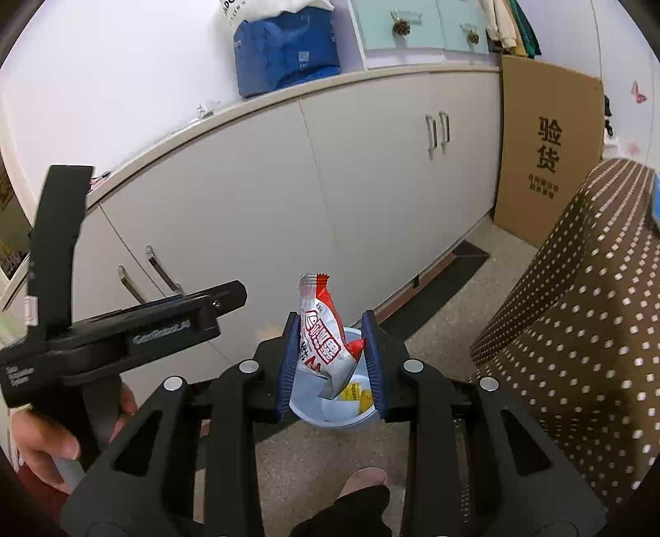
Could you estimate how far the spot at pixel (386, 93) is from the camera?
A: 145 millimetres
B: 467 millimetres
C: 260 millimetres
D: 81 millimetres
B
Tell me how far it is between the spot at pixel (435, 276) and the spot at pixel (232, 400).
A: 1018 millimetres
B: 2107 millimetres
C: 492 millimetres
A
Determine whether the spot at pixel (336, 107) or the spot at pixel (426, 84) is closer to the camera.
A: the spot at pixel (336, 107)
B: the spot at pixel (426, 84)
A
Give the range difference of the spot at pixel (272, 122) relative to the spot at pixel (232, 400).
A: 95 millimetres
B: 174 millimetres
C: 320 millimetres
C
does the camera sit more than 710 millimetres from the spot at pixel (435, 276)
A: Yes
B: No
A
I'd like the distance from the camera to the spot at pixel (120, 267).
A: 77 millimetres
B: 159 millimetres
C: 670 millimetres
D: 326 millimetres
D
